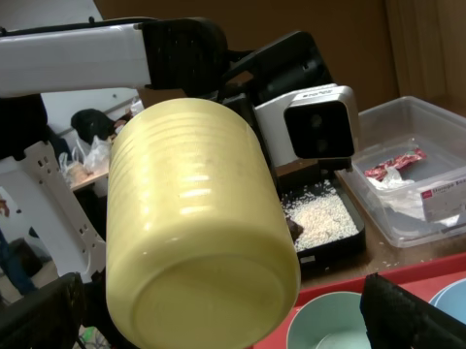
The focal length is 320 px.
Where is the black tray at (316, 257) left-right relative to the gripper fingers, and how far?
About 141 mm to the right, I think.
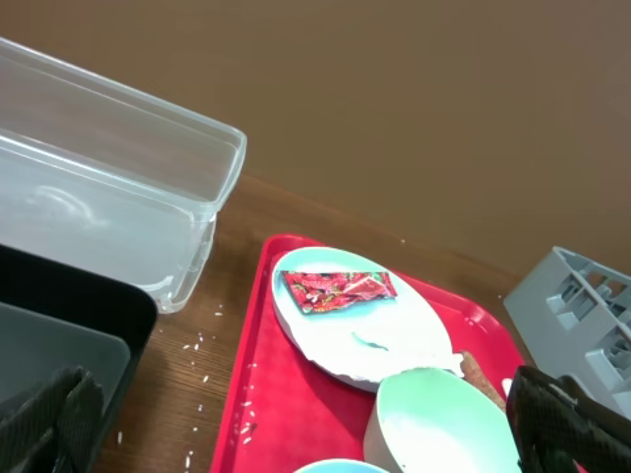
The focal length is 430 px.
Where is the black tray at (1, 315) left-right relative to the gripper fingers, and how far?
About 195 mm to the left, I think.
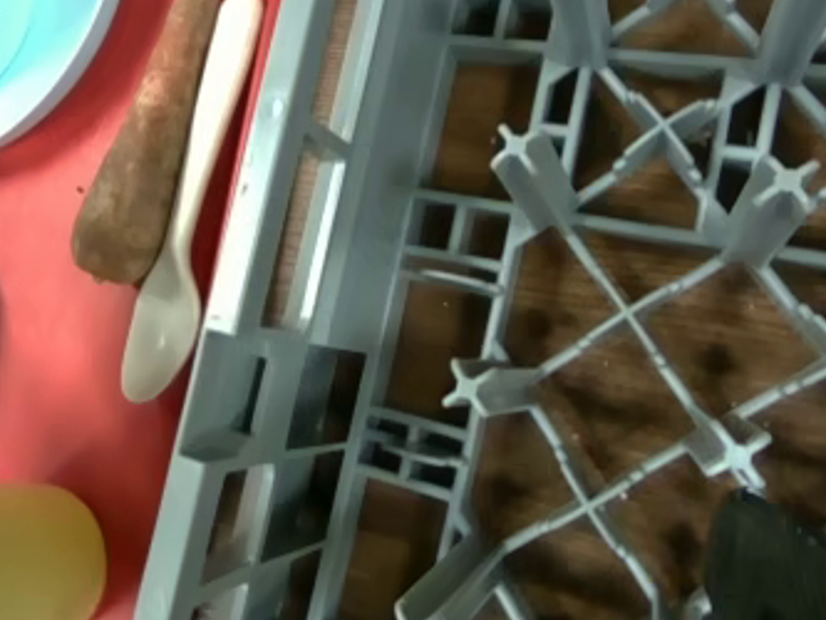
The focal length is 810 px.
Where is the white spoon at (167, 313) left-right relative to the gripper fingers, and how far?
About 57 mm to the left, I think.
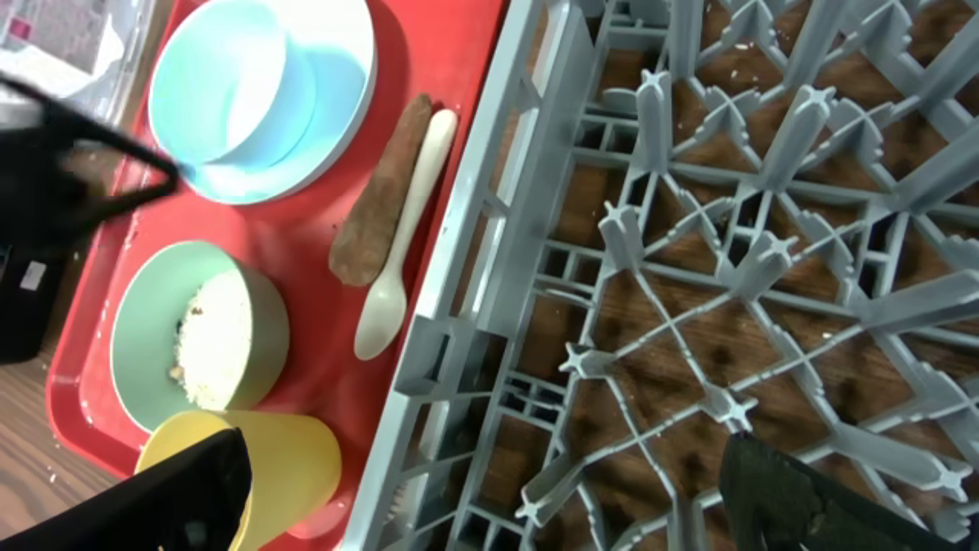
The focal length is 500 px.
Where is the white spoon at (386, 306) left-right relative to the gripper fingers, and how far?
About 59 mm to the left, I think.
